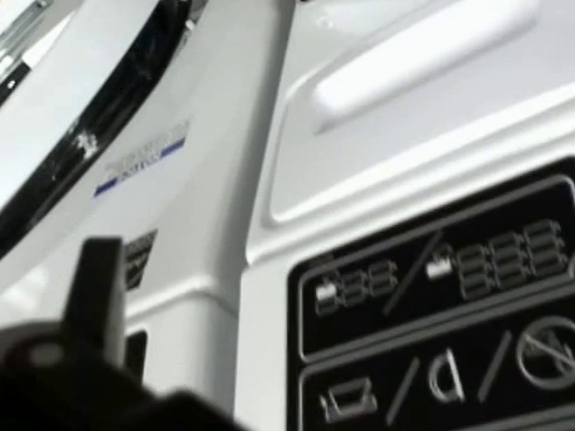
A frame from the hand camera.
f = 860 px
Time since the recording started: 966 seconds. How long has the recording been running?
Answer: The recording has been running for 966 seconds.
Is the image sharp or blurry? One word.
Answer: Blurry
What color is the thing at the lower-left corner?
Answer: Black or very dark
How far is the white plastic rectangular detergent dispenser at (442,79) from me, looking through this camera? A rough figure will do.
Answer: 0.34 m.
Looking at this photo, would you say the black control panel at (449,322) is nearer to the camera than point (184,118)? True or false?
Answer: True.
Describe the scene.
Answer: This is a tilted close-up of a white appliance that looks like a washing machine. A raised white panel sits at the upper right, above black areas printed with pale icons. A glossy black curved band runs along the left, and a dark, out-of-focus object fills the lower-left corner.
